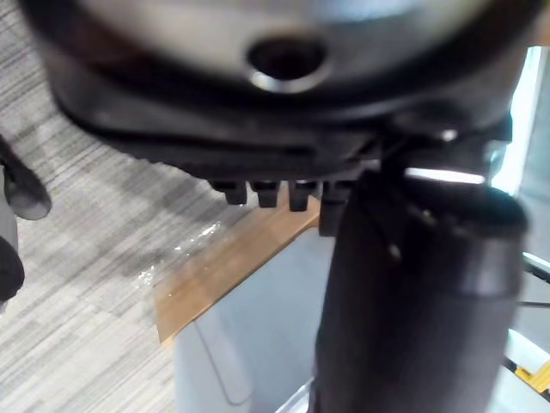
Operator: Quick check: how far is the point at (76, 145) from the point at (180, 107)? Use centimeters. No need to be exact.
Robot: 62
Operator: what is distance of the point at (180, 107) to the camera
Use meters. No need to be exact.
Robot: 0.05
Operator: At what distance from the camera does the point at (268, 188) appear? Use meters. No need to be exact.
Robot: 0.14
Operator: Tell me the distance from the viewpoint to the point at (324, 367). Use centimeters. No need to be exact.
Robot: 6
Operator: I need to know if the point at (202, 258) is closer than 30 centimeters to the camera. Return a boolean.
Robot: false
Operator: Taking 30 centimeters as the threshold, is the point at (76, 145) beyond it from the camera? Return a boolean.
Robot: true
